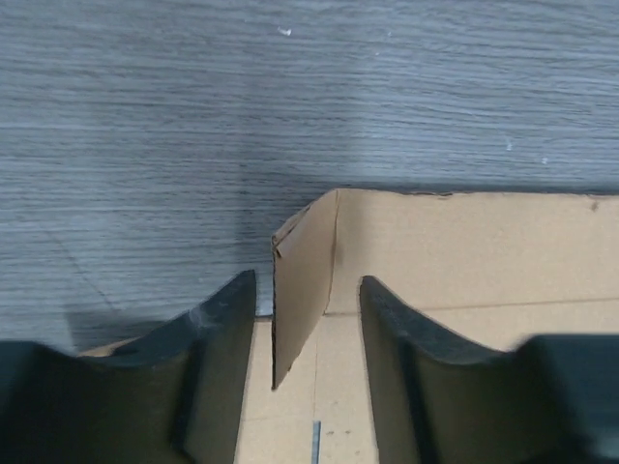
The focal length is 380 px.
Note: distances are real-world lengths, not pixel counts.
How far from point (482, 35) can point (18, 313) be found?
22.0cm

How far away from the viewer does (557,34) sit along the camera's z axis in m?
0.16

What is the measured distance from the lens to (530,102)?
16.6cm

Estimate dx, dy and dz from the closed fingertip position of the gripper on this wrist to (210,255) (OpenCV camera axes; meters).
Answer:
(-0.040, -0.008, 0.009)

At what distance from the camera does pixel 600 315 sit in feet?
0.68

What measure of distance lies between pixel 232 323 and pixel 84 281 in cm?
8.2

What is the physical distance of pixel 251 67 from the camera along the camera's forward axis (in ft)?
0.47

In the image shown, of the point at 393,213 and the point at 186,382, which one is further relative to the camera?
the point at 393,213

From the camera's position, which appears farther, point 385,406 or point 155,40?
point 155,40

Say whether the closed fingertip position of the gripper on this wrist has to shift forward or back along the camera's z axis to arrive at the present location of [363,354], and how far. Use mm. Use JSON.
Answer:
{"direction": "forward", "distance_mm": 36}

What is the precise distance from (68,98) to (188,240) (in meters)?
0.07

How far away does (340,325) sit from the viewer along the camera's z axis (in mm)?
178

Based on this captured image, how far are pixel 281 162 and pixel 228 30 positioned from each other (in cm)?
5.2

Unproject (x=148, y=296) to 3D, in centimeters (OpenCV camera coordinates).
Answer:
(-6.8, 2.6, 15.9)

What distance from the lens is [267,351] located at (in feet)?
0.58

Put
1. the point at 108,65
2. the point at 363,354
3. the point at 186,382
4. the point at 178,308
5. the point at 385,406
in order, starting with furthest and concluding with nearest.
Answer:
the point at 363,354 > the point at 178,308 > the point at 108,65 > the point at 385,406 > the point at 186,382

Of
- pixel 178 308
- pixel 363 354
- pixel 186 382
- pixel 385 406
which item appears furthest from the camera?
pixel 363 354

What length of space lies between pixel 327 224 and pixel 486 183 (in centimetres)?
7.9

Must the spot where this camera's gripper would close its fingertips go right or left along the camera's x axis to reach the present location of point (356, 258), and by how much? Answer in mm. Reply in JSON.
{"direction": "right", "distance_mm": 23}

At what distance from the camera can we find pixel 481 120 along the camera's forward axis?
164 mm

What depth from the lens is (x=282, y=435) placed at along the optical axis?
0.623 ft

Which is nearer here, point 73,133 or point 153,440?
point 153,440

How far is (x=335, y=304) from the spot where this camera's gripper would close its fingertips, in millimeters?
33

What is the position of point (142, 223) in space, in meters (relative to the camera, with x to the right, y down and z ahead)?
(-0.067, -0.004, 0.150)

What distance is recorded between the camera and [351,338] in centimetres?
18.2

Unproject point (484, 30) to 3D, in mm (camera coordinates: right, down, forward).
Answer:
(71, -83, 153)

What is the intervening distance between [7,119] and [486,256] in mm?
206
